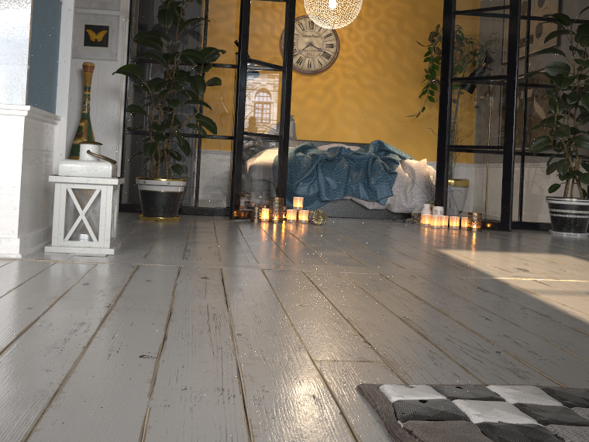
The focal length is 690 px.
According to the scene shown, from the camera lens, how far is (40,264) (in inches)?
100

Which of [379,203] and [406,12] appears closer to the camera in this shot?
[379,203]

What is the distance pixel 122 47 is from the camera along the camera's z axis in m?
5.22

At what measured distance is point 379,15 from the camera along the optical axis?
8245 millimetres

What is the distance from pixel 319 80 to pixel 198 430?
7451mm

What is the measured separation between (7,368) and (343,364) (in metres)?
0.66

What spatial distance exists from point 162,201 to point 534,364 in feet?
11.5

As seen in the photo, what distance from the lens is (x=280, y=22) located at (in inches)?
210

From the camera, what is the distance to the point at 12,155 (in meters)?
2.63

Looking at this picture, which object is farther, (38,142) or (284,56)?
(284,56)

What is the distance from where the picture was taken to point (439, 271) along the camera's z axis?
2941 millimetres

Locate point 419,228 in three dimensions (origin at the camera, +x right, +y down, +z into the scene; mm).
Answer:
(967, 52, 5387)

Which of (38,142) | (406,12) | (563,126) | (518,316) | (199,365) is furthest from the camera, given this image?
(406,12)

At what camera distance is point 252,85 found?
5.14 meters

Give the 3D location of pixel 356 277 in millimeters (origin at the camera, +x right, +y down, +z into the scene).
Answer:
(237, 214, 2661)

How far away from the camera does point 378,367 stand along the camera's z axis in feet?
4.75

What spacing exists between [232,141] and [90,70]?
4.08 ft

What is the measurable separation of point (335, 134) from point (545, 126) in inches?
126

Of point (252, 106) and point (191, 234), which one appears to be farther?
point (252, 106)

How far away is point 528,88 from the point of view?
579 cm

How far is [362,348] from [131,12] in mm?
4430

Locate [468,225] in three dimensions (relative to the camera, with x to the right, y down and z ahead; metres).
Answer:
(1.34, 0.03, 5.39)

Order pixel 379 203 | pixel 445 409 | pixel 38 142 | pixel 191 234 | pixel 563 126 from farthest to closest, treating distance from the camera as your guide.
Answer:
pixel 379 203, pixel 563 126, pixel 191 234, pixel 38 142, pixel 445 409
